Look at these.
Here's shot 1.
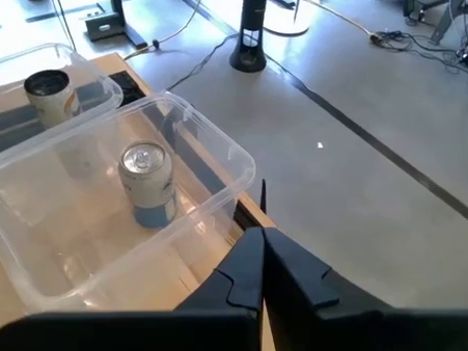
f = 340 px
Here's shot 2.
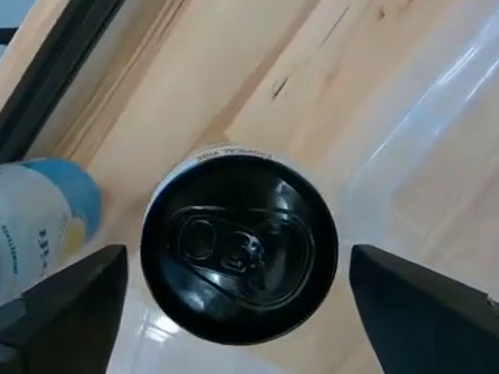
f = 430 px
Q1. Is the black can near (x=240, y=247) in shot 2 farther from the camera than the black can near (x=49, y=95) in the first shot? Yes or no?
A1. no

